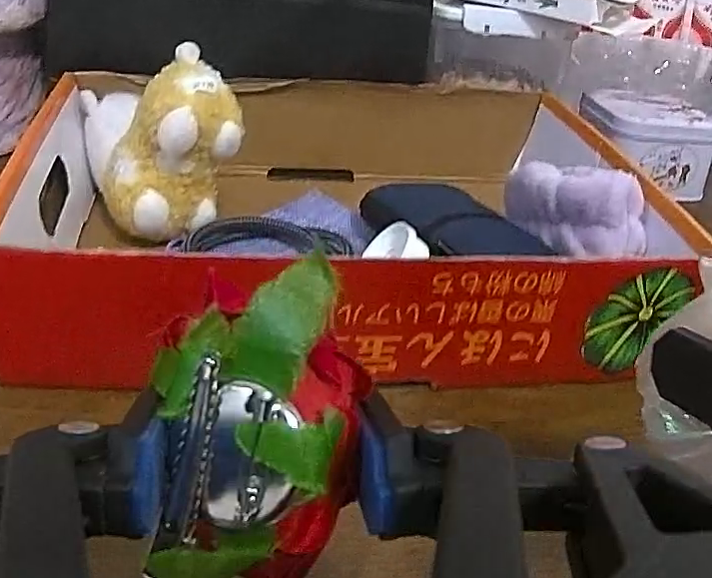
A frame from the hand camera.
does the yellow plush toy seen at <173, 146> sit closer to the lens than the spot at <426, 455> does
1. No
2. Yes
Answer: 1. No
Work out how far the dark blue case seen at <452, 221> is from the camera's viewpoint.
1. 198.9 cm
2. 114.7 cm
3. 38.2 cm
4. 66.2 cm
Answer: 3. 38.2 cm
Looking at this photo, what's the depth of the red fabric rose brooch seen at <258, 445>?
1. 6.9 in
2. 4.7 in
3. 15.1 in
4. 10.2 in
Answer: 2. 4.7 in
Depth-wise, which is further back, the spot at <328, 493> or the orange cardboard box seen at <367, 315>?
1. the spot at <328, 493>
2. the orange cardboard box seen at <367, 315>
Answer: 2. the orange cardboard box seen at <367, 315>
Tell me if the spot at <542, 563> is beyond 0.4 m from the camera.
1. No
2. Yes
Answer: 1. No
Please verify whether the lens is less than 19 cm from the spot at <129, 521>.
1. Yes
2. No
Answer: 1. Yes
